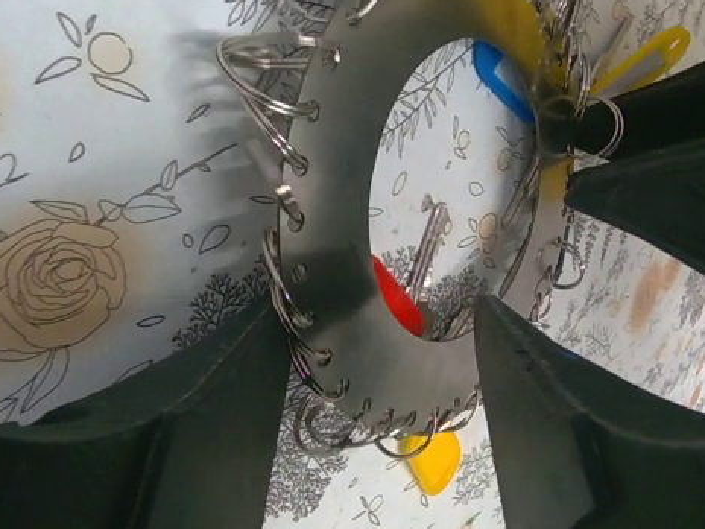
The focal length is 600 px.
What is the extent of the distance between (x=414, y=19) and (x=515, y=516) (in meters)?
0.113

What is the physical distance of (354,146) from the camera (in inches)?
5.67

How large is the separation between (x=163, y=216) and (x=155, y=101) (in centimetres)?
2.3

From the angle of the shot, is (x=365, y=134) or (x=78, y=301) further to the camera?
(x=365, y=134)

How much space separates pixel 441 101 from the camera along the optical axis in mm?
172

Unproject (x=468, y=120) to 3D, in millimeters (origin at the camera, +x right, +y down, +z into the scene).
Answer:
(37, -45, 183)

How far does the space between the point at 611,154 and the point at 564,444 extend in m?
0.170

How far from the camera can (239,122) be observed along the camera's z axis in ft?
0.424

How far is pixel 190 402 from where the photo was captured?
8.2 cm

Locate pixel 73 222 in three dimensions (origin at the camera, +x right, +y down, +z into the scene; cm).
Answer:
(-5.2, -0.8, 11.3)

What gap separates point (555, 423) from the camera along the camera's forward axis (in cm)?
7.6

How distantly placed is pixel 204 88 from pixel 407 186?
7.1 centimetres

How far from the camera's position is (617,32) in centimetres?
23.3

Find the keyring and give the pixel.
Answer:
(330, 166)

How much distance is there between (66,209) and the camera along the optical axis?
11.1 cm

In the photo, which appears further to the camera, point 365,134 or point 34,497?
point 365,134

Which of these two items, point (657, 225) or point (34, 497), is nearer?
point (34, 497)

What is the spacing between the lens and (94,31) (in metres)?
0.105
